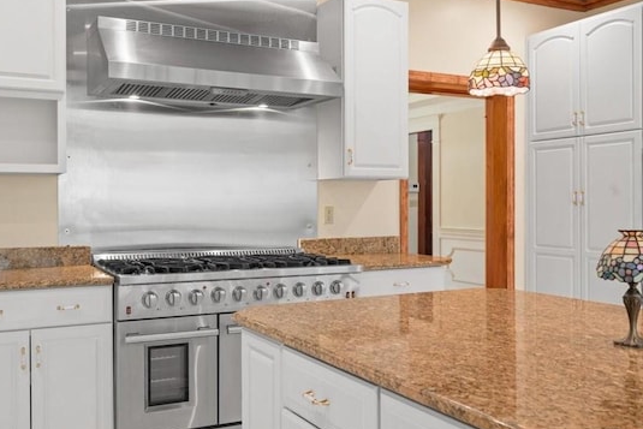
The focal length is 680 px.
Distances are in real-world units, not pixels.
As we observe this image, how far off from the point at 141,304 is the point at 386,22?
7.27 ft

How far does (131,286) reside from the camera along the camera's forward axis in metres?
3.00

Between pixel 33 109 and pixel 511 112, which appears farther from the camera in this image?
pixel 511 112

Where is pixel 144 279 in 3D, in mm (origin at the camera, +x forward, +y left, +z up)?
(3011, 793, -291)

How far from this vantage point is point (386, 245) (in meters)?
4.55

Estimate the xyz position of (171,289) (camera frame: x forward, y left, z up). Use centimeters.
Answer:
(309, 69, -34)

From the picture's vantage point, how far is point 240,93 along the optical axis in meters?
3.64

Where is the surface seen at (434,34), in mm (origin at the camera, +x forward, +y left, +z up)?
(4700, -784, 1253)

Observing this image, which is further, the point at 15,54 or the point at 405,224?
the point at 405,224

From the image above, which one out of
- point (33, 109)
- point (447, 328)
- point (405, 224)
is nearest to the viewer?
point (447, 328)

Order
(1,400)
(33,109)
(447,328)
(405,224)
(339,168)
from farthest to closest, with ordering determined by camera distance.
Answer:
(405,224) > (339,168) > (33,109) > (1,400) > (447,328)

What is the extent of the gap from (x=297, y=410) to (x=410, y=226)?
616cm

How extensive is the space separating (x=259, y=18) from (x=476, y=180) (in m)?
3.40

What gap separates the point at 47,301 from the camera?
290 centimetres

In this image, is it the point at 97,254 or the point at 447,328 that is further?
the point at 97,254

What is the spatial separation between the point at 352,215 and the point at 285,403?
2657mm

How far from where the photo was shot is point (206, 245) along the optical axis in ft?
12.8

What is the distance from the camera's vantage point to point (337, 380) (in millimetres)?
1577

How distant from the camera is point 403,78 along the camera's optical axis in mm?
4119

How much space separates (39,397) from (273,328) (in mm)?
1594

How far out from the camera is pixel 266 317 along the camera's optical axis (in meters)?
2.00

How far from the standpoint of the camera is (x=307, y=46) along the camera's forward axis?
163 inches

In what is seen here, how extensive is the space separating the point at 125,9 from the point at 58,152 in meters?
0.98
